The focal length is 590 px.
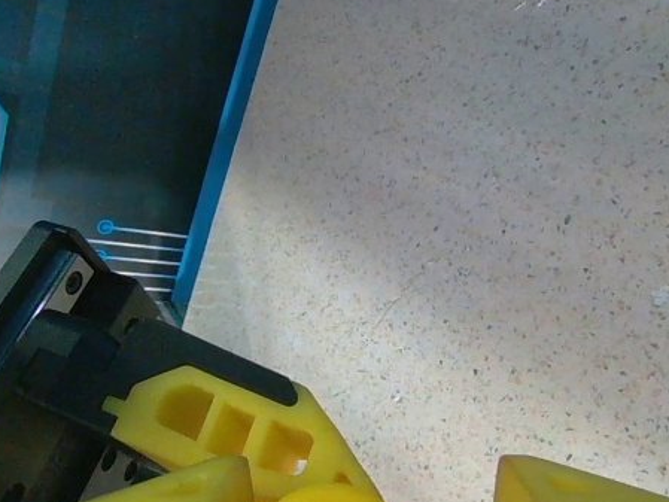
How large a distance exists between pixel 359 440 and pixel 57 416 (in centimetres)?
32.4

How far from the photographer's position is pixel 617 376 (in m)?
0.278

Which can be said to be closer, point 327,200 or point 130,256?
point 327,200

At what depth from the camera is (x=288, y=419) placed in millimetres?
127

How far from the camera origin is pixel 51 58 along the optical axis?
566 millimetres

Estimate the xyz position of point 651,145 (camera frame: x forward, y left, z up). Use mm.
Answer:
(277, -155, 52)

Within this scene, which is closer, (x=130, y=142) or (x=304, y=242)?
(x=304, y=242)

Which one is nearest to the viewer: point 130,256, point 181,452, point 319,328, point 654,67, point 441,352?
point 181,452

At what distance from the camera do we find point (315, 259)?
1.601ft

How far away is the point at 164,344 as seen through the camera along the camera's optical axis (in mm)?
129

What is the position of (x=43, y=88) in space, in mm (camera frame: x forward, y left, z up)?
(573, 277, 155)

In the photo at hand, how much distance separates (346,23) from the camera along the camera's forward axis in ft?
1.601

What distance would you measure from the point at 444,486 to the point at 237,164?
388mm

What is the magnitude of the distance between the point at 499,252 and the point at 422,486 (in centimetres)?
15.9

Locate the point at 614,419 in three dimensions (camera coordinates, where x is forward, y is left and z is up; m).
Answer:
(0.276, -0.138, -0.083)

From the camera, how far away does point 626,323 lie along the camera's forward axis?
0.277m

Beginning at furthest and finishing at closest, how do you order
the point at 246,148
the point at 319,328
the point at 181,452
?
the point at 246,148
the point at 319,328
the point at 181,452

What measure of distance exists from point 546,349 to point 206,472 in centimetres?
26.5

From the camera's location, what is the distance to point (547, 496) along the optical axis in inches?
2.82

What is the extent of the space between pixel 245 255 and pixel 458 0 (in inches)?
12.13

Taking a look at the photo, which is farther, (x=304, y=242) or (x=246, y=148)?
(x=246, y=148)

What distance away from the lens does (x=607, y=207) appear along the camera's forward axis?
29.1cm

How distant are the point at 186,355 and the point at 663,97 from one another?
0.260 m
